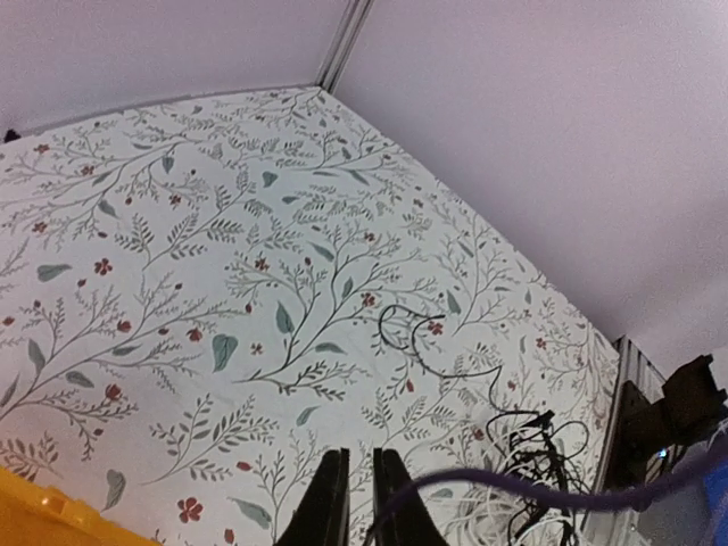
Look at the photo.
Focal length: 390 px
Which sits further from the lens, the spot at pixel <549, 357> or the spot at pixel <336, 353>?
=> spot at pixel <549, 357>
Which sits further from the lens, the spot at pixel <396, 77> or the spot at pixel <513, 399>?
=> spot at pixel <396, 77>
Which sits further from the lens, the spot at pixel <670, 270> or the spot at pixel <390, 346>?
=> spot at pixel <670, 270>
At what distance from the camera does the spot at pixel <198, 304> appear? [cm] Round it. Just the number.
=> 29
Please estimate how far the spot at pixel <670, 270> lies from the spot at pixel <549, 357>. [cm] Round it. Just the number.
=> 28
